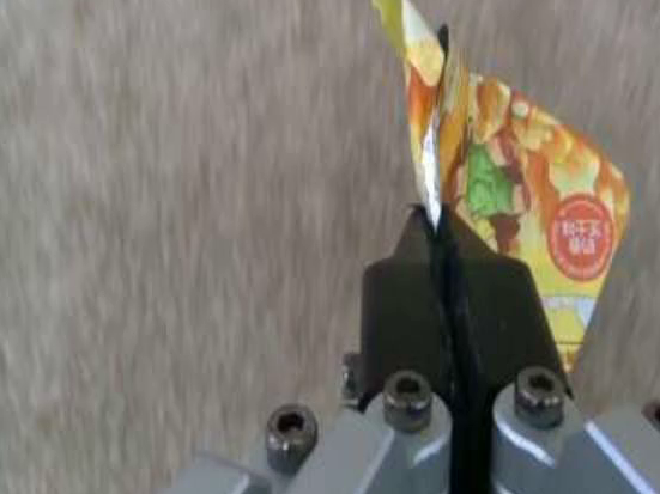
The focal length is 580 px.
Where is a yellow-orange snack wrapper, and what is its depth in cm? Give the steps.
Location: (524, 178)
Edge pixels: (429, 215), (543, 111)
Span in pixels = √((543 − 429)² + (215 − 111)²) = 154 px
Real span ≈ 4.1 cm
Depth = focal length × real span / span in pixels = 580 × 4.1 / 154 = 15.4 cm
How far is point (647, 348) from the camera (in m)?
0.16
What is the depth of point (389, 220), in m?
0.17
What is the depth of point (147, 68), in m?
0.18
